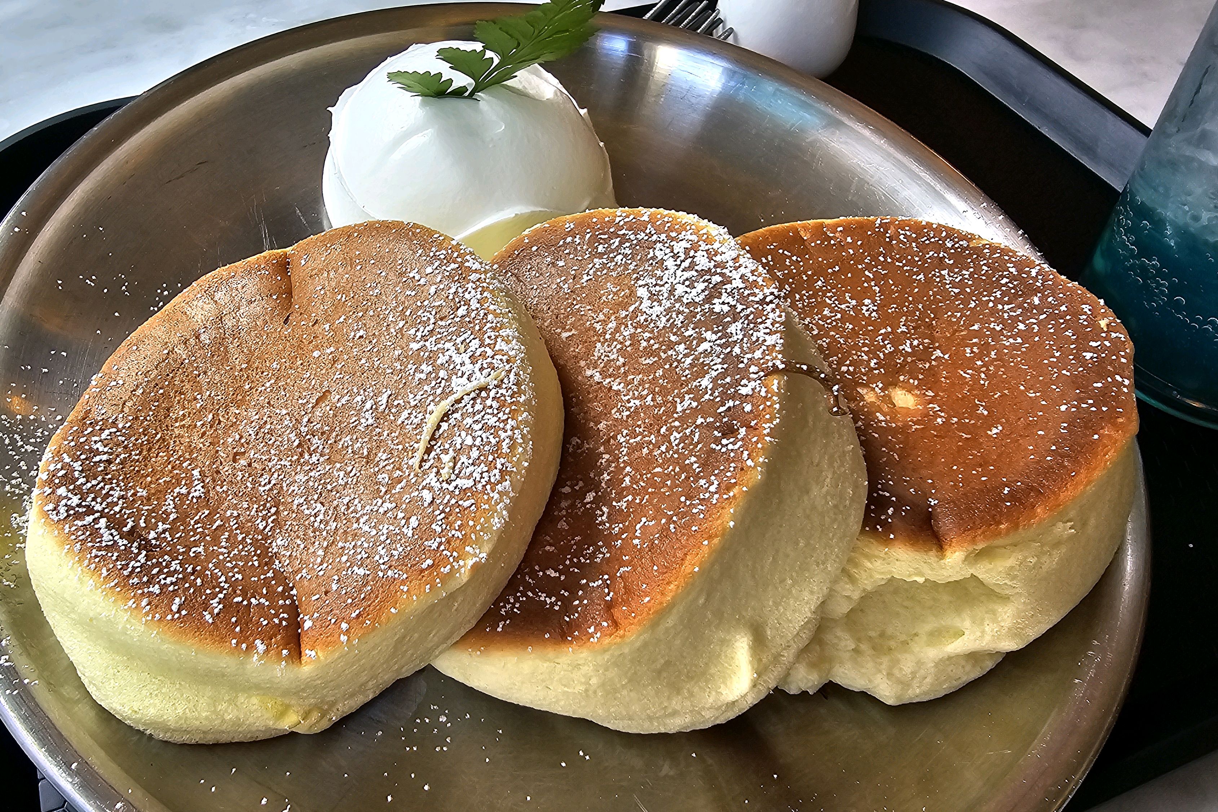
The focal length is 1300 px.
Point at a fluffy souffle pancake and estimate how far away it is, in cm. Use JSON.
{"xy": [296, 485], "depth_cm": 24.0}
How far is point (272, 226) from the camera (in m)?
0.34
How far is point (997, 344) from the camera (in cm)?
25.8
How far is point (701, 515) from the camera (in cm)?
22.6
